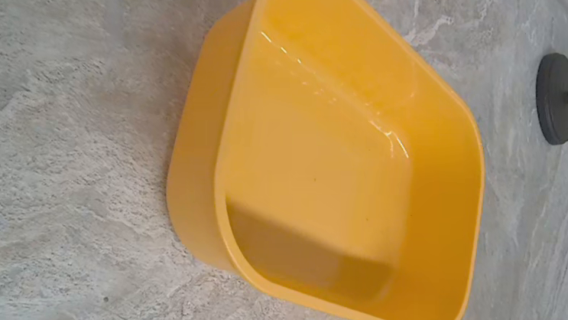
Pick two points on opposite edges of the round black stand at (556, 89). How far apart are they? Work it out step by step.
Actual size ≈ 11.0 cm
Edge pixels: (555, 53), (558, 144)
Apparent size = √((558 − 555)² + (144 − 53)²) = 91 px
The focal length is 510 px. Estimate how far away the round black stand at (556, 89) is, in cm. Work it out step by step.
Depth = focal length × actual size ÷ apparent size = 510 × 11.0 ÷ 91 = 61.6 cm
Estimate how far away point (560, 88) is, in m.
0.666
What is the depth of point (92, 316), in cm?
24.1
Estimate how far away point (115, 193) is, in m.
0.250
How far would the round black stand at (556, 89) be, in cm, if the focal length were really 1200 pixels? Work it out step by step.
Depth = focal length × actual size ÷ apparent size = 1200 × 11.0 ÷ 91 = 145.1 cm
